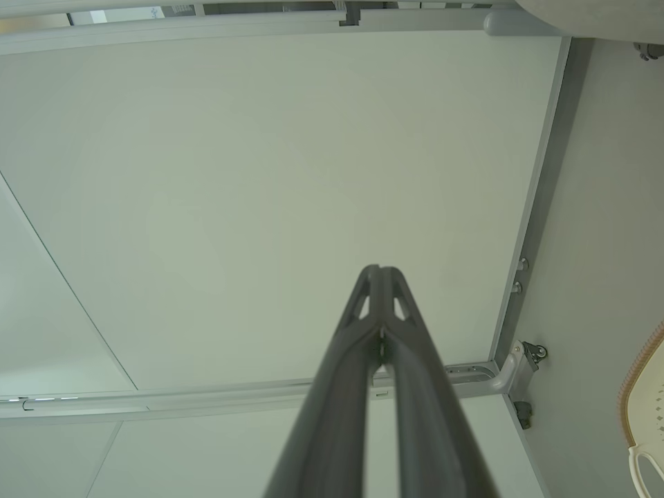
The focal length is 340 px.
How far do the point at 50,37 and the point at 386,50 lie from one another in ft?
2.050

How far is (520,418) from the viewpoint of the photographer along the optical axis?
977mm

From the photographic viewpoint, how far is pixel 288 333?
1043 mm

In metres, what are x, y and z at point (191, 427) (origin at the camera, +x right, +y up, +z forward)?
(-0.431, -0.549, 1.089)

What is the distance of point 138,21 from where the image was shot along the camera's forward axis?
2.091 feet

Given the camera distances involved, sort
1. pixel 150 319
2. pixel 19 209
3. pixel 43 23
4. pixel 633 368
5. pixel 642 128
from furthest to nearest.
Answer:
pixel 150 319 → pixel 19 209 → pixel 43 23 → pixel 642 128 → pixel 633 368

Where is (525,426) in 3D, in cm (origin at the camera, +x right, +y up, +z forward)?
(59.9, -55.3, 98.8)

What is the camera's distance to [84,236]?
2.878ft

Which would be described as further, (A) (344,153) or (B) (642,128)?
(A) (344,153)

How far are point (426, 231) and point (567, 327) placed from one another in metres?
0.420

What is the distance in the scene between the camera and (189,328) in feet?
3.408

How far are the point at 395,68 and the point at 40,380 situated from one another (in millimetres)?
1437

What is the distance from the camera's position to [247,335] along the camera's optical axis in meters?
1.048

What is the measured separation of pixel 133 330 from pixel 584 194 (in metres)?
1.236

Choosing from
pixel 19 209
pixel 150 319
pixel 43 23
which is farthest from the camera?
pixel 150 319

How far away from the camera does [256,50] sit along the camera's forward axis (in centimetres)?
65.2

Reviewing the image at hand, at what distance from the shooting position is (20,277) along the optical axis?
95.0 cm

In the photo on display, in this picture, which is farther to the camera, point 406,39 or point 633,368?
point 406,39

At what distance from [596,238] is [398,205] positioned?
433mm

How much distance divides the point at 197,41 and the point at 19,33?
329 mm

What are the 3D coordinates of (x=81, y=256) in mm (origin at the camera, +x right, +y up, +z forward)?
(-625, -18, 910)

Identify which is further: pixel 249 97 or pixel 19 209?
pixel 19 209

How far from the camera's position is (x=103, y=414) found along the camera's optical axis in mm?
1164
